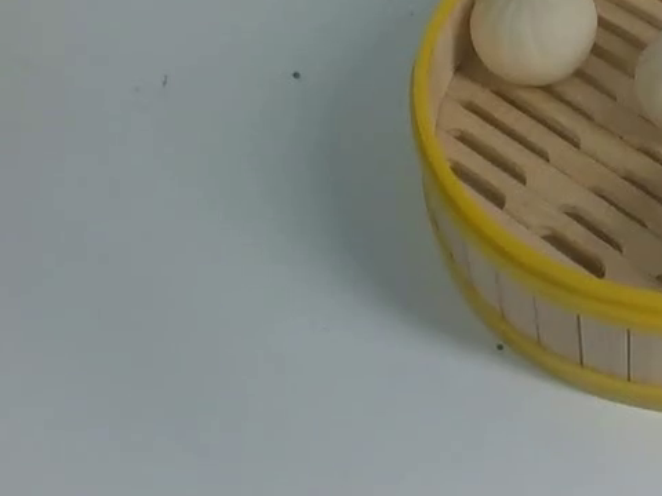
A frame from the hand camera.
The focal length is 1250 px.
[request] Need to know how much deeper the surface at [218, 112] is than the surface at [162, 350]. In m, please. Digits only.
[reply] 0.078
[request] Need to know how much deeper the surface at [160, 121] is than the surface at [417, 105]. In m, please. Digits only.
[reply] 0.124
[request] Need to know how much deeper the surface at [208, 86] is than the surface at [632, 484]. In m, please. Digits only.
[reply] 0.177
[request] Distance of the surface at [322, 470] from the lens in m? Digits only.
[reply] 0.468
